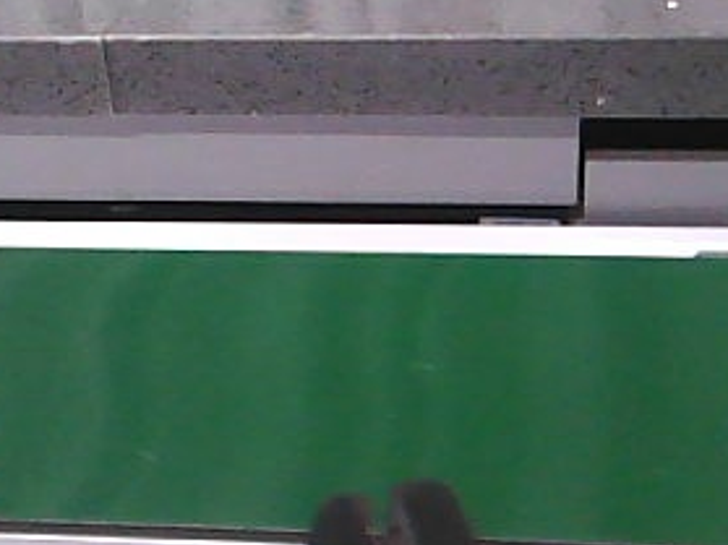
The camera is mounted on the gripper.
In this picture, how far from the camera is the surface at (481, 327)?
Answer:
38.7 cm
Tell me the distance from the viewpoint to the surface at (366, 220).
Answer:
63.4 cm
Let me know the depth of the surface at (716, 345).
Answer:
37.0 cm
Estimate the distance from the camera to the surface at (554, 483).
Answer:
31.5 cm
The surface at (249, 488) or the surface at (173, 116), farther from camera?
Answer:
the surface at (173, 116)
